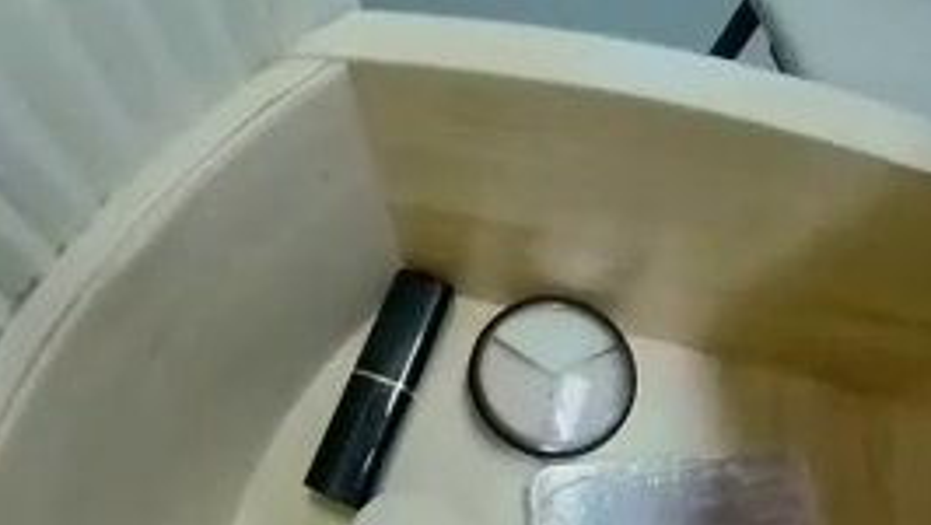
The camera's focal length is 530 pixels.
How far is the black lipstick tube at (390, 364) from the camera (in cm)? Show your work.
True size ~ 7.2 cm
Edges: (334, 497), (429, 276)
Size in pixels = sqrt((429 - 334)**2 + (497 - 276)**2) = 241 px
Distance = focal length * true size / size in pixels = 530 * 7.2 / 241 = 15.8 cm
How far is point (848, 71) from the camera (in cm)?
31.5
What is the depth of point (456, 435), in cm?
16.0
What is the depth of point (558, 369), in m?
0.15
